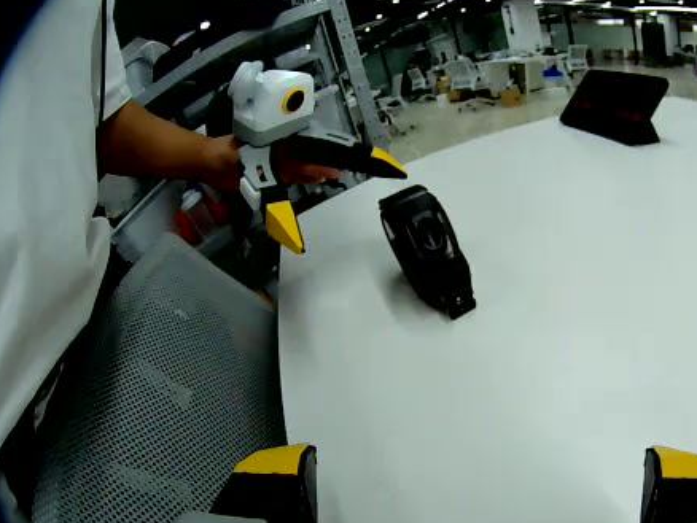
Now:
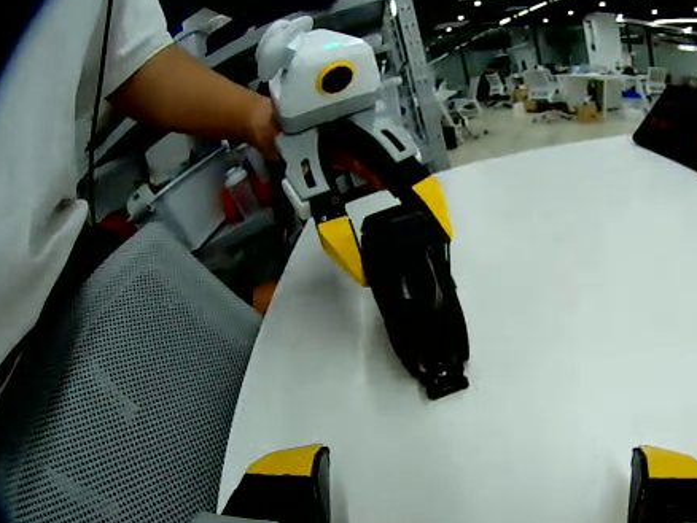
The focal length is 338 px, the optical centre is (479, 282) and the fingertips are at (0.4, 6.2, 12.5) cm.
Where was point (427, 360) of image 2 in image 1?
[444, 293]
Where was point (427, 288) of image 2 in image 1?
[441, 241]
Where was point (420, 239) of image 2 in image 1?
[432, 208]
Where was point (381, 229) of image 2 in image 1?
[393, 207]
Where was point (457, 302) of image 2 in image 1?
[460, 252]
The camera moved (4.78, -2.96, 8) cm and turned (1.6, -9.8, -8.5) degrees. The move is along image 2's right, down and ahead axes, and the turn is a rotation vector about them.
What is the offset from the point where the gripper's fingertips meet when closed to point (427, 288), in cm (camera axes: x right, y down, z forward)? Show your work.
Match in image 1: (441, 241)
Lens distortion: small
With the camera's turn undone = (441, 241) rotated by (-1.6, 9.8, 8.5) degrees = (505, 250)
Shift in x = 505 − 427 = 78 px
Pixels from centre = 505 − 479 = 26 px
Depth = (focal length × move right − pixels from centre × move ahead) ÷ shift = (338 × 4.78 − 26 × 8) ÷ 78 = (1615.64 − 208) ÷ 78 = 1407.64 ÷ 78 = 18.0 cm
Right of the camera = (x − centre x) × depth ÷ focal length = (427 − 479) × 18.0 ÷ 338 = -2.8 cm
Down from the camera = (y − centre y) × depth ÷ focal length = (288 − 282) × 18.0 ÷ 338 = 0.3 cm
Offset = (right, down, depth) − fingertips = (-2.8, 0.3, 18.0) − (0.4, 6.2, 12.5) = (-3.2, -5.9, 5.5) cm
Would closing now pinch that exact spot? no
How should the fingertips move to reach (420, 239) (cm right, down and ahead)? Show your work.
Match in image 1: (432, 208)
Lens distortion: small
With the camera's turn undone = (432, 208) rotated by (-1.6, 9.8, 8.5) degrees = (501, 216)
Shift in x = 501 − 420 = 81 px
Pixels from centre = 501 − 479 = 22 px
Depth = (focal length × move right − pixels from centre × move ahead) ÷ shift = (338 × 4.78 − 22 × 8) ÷ 81 = (1615.64 − 176) ÷ 81 = 1439.64 ÷ 81 = 17.8 cm
Right of the camera = (x − centre x) × depth ÷ focal length = (420 − 479) × 17.8 ÷ 338 = -3.1 cm
Down from the camera = (y − centre y) × depth ÷ focal length = (239 − 282) × 17.8 ÷ 338 = -2.3 cm
Offset = (right, down, depth) − fingertips = (-3.1, -2.3, 17.8) − (0.4, 6.2, 12.5) = (-3.5, -8.5, 5.3) cm
Would closing now pinch that exact spot? no
